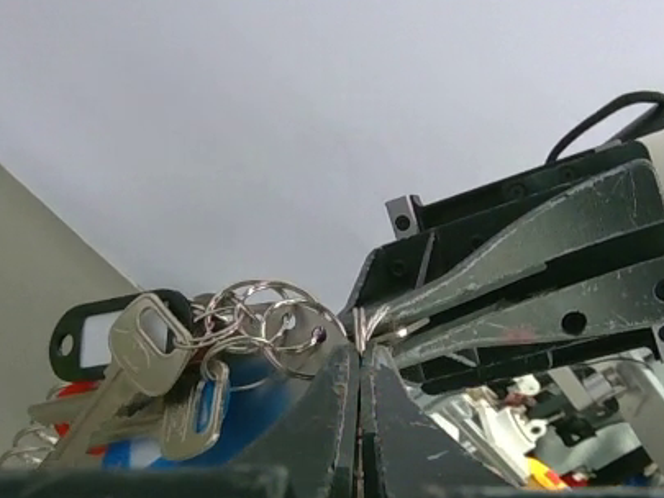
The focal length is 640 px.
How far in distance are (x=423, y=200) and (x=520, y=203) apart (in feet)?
1.826

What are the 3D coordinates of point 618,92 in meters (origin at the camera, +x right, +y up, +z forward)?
(0.327, 0.178, 0.722)

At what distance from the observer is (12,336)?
56.0cm

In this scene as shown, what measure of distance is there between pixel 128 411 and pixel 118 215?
653mm

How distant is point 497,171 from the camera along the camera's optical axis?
75.9 centimetres

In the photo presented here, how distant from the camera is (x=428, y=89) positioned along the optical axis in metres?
0.720

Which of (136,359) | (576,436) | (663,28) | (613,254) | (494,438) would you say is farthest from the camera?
(576,436)

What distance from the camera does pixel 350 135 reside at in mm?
740

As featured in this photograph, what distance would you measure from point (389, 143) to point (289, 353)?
61.5 centimetres

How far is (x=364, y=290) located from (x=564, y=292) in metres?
0.064

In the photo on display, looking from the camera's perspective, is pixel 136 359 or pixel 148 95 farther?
pixel 148 95

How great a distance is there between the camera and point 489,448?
4.662 ft

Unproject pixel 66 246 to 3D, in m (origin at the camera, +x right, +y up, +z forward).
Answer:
(-0.286, 0.002, 0.701)

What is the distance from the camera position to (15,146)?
0.725m

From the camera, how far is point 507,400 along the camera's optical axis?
1498mm

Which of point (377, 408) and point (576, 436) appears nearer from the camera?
point (377, 408)

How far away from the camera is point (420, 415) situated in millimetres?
98

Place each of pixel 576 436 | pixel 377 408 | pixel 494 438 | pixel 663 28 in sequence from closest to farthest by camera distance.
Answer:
pixel 377 408, pixel 663 28, pixel 494 438, pixel 576 436

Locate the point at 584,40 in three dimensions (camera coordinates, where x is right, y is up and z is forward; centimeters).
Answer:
(27.7, 22.9, 69.8)

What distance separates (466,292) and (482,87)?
581 millimetres

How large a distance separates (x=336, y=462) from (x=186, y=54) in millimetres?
685

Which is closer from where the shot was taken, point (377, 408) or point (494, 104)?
point (377, 408)

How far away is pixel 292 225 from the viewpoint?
786 millimetres
